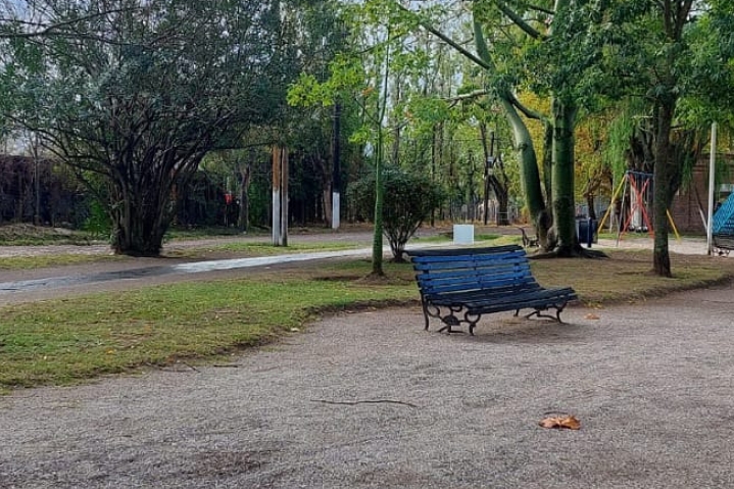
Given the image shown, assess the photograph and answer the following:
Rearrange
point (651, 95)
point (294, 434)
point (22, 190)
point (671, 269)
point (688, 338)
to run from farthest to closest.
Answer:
point (22, 190), point (671, 269), point (651, 95), point (688, 338), point (294, 434)

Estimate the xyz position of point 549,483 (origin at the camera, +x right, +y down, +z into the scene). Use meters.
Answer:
(0.93, 1.22, 4.20)

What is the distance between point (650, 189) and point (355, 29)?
2954cm

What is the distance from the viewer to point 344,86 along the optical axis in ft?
46.0

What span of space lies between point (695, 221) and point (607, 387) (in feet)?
140

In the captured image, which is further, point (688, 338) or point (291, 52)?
point (291, 52)

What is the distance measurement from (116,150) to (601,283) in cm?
1167

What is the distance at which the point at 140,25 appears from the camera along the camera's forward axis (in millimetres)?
16070

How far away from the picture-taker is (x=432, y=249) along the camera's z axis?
24.8m

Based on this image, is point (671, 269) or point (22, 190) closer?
point (671, 269)

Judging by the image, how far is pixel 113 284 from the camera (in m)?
13.9

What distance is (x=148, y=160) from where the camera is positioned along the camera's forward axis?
65.5ft

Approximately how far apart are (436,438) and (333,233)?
32.9m

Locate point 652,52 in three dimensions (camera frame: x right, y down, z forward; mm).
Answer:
(4981, -3346, 14235)

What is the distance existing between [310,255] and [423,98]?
22.9 ft

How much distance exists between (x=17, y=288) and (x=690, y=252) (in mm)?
19920

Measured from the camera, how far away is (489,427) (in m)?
5.27

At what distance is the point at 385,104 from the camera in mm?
14683

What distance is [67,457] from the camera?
15.0 ft

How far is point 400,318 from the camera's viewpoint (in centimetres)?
1054

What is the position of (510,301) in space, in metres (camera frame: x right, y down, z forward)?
(1.65, 0.65, 9.39)

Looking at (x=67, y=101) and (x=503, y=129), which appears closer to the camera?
(x=67, y=101)

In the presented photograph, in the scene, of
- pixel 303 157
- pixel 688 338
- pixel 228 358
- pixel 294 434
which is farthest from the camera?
pixel 303 157
